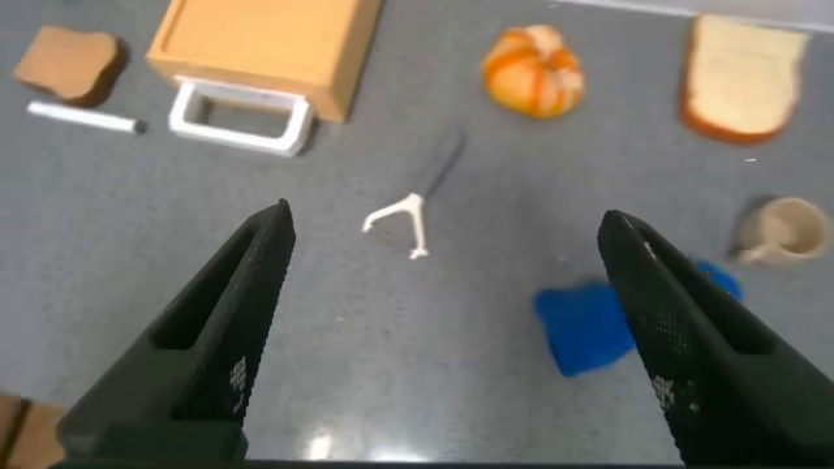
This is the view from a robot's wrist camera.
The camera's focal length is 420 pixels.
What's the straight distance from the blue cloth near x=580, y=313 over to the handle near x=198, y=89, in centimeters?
44.3 centimeters
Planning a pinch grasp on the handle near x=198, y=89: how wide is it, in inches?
2.5 inches
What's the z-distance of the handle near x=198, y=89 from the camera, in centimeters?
45.2 centimeters
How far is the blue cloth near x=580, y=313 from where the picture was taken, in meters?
0.351 meters
